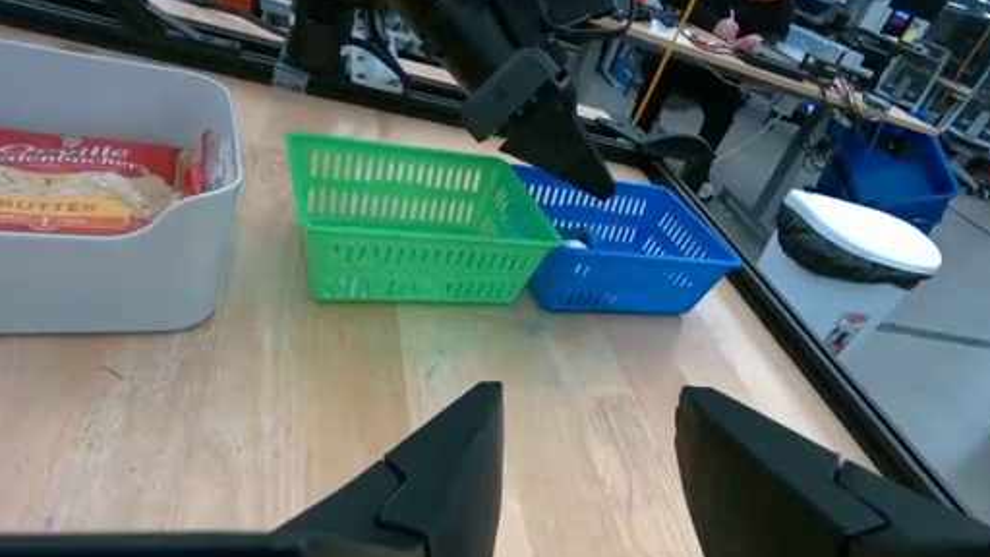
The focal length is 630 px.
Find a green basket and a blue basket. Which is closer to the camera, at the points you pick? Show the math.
Green basket: at (453, 217), depth: about 45.4 cm
Blue basket: at (654, 260), depth: about 41.2 cm
Comparison: 41.2 < 45.4
Closer to the camera: blue basket
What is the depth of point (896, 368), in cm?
241.0
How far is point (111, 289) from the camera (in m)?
0.270
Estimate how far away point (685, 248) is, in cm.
49.2
